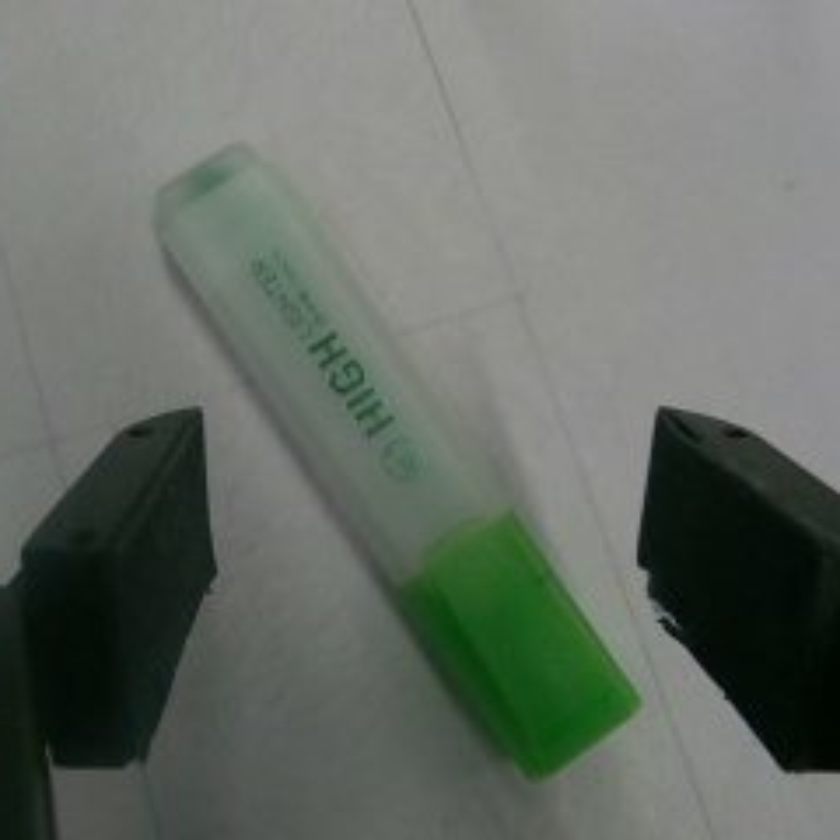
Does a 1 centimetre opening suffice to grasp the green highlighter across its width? no
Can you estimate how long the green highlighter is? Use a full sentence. The physical length of the green highlighter comes to roughly 12.0 centimetres.
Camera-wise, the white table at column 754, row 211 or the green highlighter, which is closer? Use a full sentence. In the depth comparison of the white table and the green highlighter, the closer one is the green highlighter.
